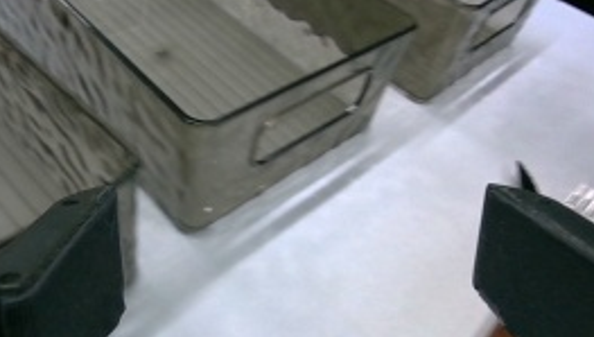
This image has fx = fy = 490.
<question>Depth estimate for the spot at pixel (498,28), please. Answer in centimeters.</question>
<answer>The spot at pixel (498,28) appears at a camera distance of 37.2 centimeters.</answer>
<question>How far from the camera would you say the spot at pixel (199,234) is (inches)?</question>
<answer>From the lens, the spot at pixel (199,234) is about 9.5 inches away.</answer>
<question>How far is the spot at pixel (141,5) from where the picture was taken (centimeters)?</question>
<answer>Relative to the camera, the spot at pixel (141,5) sits at a depth of 36.4 centimeters.</answer>
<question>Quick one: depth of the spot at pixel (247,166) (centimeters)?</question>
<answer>Looking through the camera, the spot at pixel (247,166) is about 23.1 centimeters away.</answer>
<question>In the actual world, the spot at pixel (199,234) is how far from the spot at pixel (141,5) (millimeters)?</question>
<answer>The 3D distance between the spot at pixel (199,234) and the spot at pixel (141,5) comes to 209 millimeters.</answer>
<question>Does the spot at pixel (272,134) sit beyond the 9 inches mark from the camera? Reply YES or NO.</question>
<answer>YES</answer>
